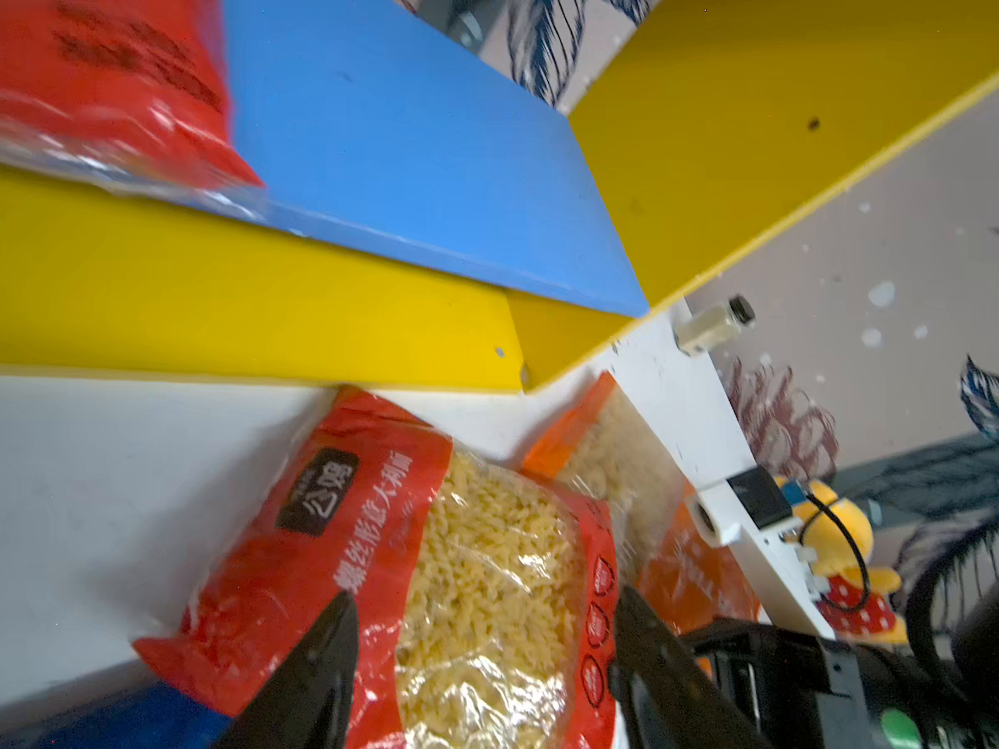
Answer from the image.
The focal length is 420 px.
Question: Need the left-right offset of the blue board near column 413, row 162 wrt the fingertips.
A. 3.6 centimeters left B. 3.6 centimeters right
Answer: A

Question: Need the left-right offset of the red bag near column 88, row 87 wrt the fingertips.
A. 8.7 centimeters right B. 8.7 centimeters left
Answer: B

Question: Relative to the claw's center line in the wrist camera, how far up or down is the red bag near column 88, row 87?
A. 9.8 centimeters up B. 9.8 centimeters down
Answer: A

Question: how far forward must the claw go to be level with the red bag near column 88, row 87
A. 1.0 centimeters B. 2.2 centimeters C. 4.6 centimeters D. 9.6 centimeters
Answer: C

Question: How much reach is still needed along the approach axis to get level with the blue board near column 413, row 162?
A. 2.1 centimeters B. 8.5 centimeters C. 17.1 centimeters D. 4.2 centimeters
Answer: C

